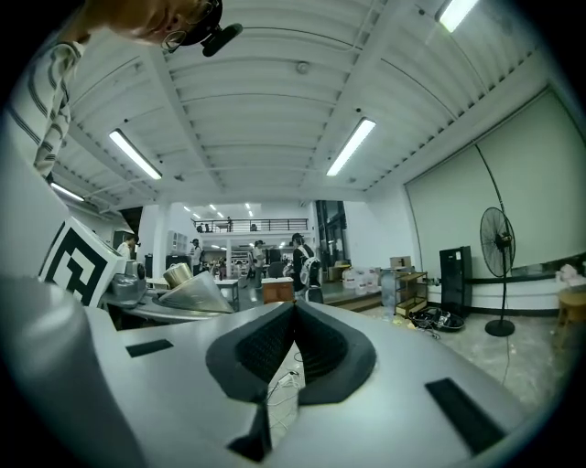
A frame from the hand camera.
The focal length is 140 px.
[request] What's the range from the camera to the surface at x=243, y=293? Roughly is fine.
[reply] Approx. 332 cm
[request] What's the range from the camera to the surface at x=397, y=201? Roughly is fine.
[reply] Approx. 262 cm
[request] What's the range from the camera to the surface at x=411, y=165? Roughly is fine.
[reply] Approx. 207 cm
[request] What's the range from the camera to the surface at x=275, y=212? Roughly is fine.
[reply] Approx. 623 cm
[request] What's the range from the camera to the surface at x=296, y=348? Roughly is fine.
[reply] Approx. 141 cm
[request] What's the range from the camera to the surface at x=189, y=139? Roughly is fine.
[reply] Approx. 133 cm
